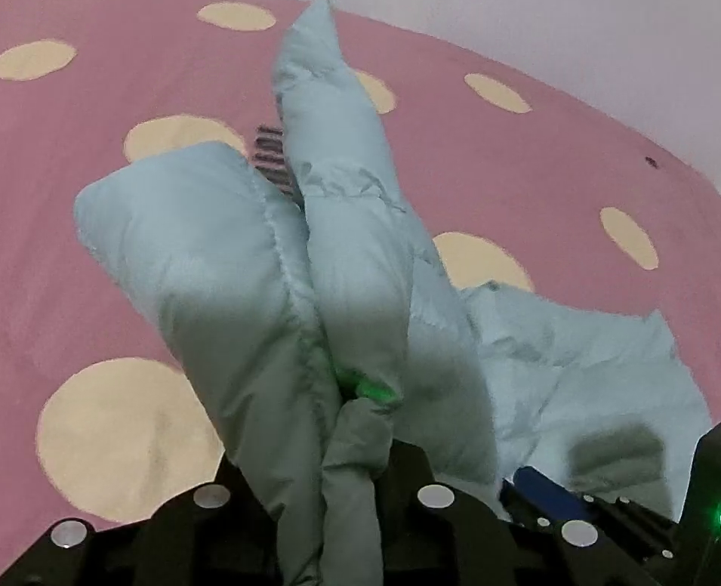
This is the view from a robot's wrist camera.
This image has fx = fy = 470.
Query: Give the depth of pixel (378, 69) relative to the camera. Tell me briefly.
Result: About 0.586 m.
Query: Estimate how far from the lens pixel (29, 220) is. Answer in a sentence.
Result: That's 0.282 m.
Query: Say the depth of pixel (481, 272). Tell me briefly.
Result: Estimated at 0.404 m.
